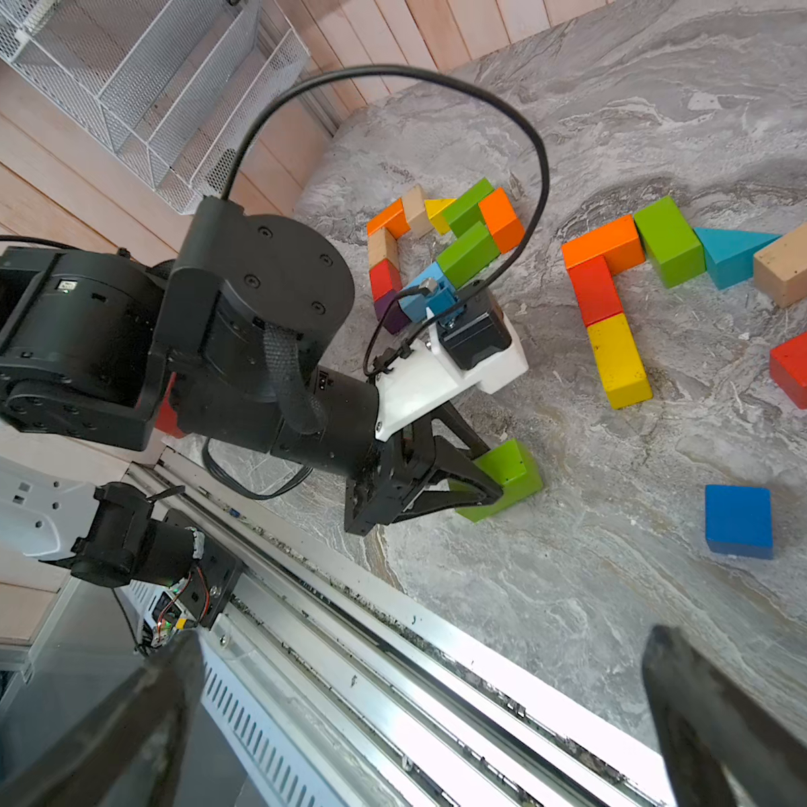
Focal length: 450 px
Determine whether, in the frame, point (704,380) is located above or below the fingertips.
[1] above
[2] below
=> [1]
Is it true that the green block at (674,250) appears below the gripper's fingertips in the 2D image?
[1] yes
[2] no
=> [2]
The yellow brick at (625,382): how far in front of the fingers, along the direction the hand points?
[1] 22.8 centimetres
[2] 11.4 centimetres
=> [1]
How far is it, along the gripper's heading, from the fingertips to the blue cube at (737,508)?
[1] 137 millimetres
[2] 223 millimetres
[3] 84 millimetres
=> [1]
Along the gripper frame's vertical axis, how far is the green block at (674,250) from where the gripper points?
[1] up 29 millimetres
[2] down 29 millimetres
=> [1]
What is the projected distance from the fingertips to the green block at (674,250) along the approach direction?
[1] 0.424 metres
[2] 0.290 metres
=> [2]
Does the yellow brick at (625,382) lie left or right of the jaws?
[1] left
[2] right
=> [2]
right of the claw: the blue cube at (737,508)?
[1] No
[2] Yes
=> [2]
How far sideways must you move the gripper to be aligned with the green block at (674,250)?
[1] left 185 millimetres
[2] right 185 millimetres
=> [2]
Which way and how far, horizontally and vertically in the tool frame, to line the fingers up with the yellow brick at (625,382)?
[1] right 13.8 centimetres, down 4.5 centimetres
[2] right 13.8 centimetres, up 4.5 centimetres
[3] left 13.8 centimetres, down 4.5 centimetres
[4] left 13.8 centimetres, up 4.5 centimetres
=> [1]
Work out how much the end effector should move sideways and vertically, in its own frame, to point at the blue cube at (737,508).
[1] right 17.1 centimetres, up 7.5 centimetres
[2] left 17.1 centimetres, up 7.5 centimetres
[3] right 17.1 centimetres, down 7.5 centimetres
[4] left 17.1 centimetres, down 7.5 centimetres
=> [3]
